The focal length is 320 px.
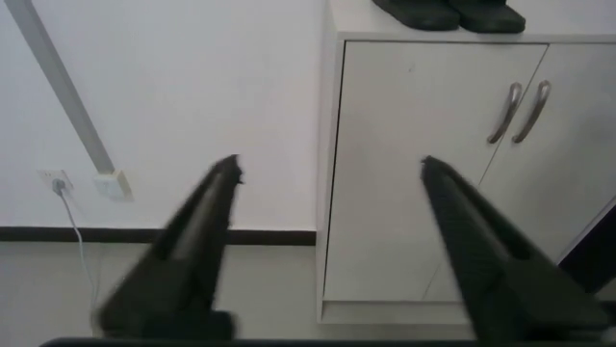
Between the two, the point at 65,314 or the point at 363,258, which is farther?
the point at 65,314

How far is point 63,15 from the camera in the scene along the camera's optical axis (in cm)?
59.0

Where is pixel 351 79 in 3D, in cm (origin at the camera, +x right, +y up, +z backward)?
(5.8, 12.0, -38.5)

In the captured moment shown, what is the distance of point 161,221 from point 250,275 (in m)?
0.313

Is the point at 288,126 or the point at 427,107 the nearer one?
the point at 427,107

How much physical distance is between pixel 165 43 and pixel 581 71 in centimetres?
68.5

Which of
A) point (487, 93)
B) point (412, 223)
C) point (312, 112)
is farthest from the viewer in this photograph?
point (312, 112)

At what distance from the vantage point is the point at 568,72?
0.392 m

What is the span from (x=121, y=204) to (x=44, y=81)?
367mm

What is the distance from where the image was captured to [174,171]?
0.824 metres

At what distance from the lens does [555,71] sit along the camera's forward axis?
1.285 feet

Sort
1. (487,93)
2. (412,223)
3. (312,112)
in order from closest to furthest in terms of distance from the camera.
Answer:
(487,93), (412,223), (312,112)

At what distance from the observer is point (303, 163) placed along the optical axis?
2.653 ft

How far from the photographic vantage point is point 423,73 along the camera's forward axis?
0.385 meters

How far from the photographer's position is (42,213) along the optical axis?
0.921 meters

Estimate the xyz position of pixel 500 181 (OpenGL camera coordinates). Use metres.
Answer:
(0.322, -0.007, -0.509)

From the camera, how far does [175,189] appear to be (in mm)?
862

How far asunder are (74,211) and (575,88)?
116.9cm

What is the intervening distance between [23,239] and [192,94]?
0.793m

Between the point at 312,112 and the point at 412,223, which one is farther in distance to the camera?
the point at 312,112

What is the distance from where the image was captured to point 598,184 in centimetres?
52.0

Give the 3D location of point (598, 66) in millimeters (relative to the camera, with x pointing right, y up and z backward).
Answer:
(370, 140, -389)

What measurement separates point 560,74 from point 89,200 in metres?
1.078
